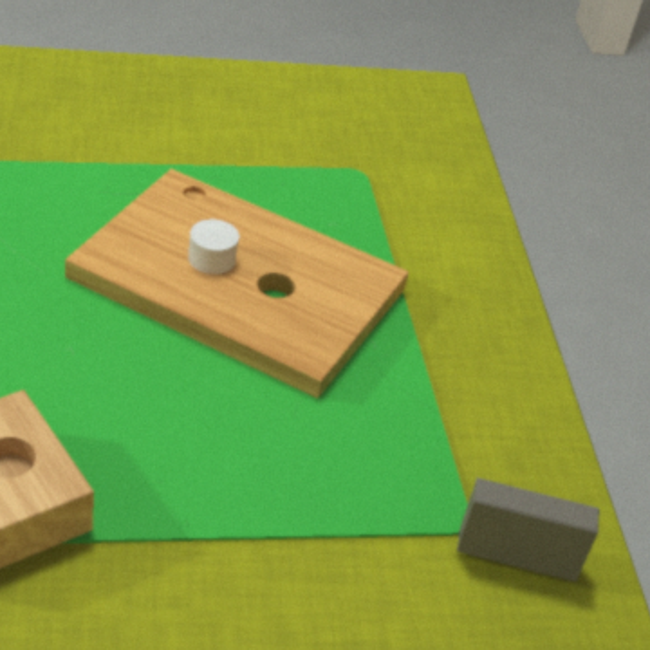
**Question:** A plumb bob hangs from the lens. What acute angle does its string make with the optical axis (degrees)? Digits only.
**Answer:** 49

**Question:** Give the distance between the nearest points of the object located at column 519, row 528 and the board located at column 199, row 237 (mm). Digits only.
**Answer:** 95

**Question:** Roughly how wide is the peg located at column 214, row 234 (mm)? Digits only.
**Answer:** 25

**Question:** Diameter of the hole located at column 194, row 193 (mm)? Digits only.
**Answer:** 13

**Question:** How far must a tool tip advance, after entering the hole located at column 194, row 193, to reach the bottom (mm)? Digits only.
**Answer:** 4

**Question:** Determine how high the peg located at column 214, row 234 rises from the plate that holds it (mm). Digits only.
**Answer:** 16

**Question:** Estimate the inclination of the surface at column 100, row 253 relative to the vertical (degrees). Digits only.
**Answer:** 90

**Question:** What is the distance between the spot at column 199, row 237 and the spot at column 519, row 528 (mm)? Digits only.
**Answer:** 223

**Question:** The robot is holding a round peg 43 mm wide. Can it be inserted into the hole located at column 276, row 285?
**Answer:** no

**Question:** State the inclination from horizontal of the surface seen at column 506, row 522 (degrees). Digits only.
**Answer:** 90

